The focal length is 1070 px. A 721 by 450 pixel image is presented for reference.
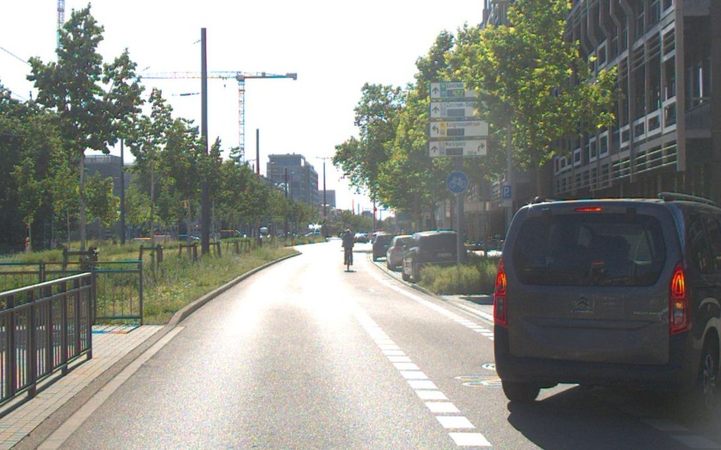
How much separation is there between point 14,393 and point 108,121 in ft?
37.9

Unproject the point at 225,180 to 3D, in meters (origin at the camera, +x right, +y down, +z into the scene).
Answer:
(-6.47, -2.02, 50.67)

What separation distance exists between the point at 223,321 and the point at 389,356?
5257mm

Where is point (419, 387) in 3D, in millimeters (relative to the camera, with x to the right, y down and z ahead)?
(561, 1499, 10373)

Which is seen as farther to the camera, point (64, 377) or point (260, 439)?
point (64, 377)

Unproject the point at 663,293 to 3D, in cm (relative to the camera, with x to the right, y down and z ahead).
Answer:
(240, 52, 864)

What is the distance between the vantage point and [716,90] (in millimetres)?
37138

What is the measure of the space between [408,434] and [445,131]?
2516 centimetres

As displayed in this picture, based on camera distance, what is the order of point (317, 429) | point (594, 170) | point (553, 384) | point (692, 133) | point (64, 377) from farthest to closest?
point (594, 170)
point (692, 133)
point (64, 377)
point (553, 384)
point (317, 429)

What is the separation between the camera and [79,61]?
760 inches

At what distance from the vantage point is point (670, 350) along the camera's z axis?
8609 mm

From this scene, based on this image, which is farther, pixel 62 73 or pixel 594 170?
pixel 594 170

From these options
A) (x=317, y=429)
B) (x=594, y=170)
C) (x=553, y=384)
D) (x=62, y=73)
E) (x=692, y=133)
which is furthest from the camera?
(x=594, y=170)

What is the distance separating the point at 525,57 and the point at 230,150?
111 feet

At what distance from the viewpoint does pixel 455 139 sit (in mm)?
38931

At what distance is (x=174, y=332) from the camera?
50.9ft

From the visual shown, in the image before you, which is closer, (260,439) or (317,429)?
(260,439)

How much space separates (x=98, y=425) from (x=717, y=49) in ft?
109

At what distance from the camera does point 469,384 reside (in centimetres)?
1075

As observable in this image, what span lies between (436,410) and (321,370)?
2629 mm

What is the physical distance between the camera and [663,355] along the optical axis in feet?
28.3

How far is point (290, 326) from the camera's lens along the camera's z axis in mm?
17063

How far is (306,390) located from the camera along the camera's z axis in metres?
10.1
